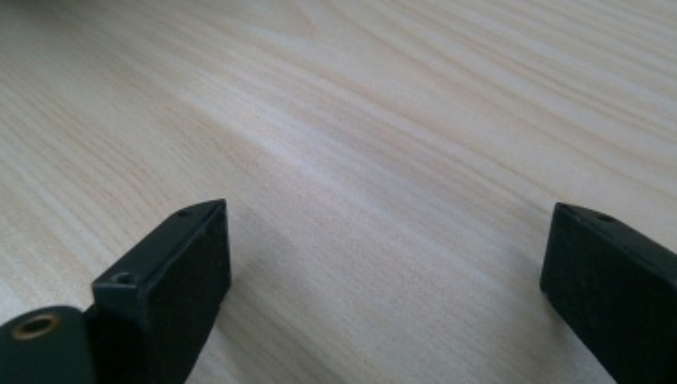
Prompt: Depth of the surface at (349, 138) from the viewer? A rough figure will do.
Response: 5 in.

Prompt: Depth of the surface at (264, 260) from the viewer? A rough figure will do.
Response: 4 in.

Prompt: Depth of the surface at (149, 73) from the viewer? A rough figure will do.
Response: 5 in.

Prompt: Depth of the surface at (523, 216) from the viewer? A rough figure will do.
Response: 4 in.

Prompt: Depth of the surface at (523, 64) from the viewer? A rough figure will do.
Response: 6 in.

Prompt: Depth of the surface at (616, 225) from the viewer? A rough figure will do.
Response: 3 in.

